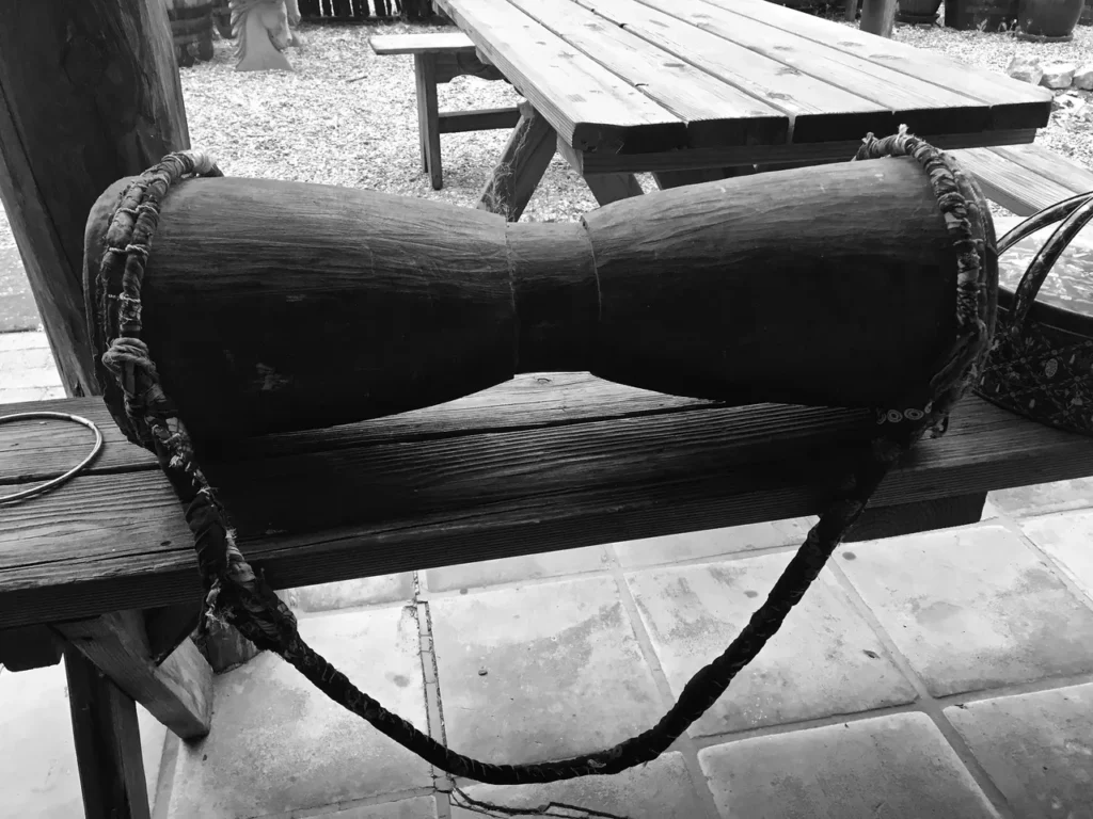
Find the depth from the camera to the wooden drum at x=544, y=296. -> 0.919 m
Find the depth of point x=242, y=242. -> 0.877 m
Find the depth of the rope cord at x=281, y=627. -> 0.911 m
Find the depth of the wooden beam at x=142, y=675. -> 1.108 m
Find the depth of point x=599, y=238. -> 0.932 m
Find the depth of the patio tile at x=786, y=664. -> 1.383 m
